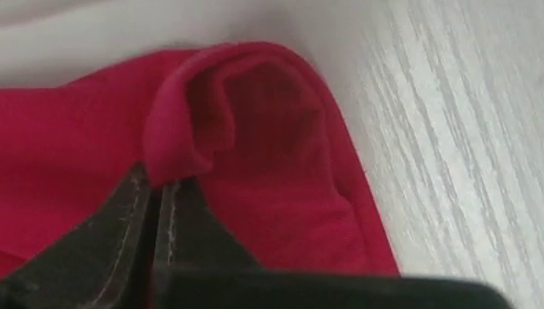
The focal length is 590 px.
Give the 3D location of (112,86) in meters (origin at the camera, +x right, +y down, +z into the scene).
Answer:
(-0.043, -0.018, 0.154)

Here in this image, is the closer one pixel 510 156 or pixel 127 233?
pixel 127 233

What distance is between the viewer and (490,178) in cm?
15.9

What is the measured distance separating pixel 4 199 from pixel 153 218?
0.255 feet

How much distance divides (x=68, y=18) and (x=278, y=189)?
2.93 inches

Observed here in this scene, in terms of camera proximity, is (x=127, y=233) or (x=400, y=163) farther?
(x=400, y=163)

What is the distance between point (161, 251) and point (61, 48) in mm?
93

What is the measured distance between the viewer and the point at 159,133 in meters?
0.14

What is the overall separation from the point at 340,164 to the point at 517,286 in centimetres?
5.5

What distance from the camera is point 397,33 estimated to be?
0.498 ft

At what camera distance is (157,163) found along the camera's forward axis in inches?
5.25

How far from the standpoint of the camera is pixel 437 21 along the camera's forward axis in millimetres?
150

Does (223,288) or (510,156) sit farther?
(510,156)

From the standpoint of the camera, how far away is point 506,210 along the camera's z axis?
0.527 ft

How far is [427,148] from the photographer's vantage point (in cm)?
15.8

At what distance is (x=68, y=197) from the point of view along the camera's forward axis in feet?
0.52

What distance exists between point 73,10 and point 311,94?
0.227 feet

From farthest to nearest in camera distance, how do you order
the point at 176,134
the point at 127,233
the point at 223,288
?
the point at 176,134, the point at 127,233, the point at 223,288

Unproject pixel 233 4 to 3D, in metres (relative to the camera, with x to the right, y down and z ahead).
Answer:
(-0.010, -0.039, 0.152)

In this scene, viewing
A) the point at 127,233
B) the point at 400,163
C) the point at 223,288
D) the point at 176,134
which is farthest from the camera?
the point at 400,163

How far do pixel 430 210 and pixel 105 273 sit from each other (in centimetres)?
10.5

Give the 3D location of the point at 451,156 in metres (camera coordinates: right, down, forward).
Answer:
(0.044, 0.000, 0.158)

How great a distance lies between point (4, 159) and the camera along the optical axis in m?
0.16
